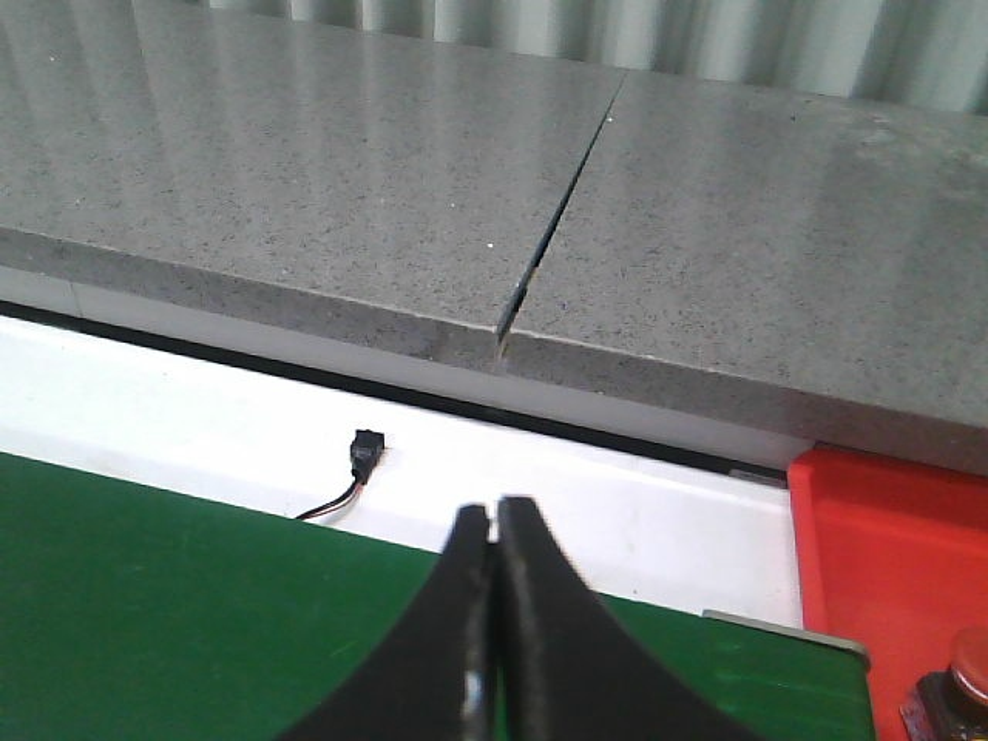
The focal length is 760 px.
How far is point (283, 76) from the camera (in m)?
0.889
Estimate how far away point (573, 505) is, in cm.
52.0
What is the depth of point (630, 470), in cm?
54.9
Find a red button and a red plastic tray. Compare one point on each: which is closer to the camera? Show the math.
Red button: at (968, 652), depth ≈ 36.2 cm
Red plastic tray: at (889, 531), depth ≈ 51.4 cm
Depths: 36.2 < 51.4
Closer to the camera: red button
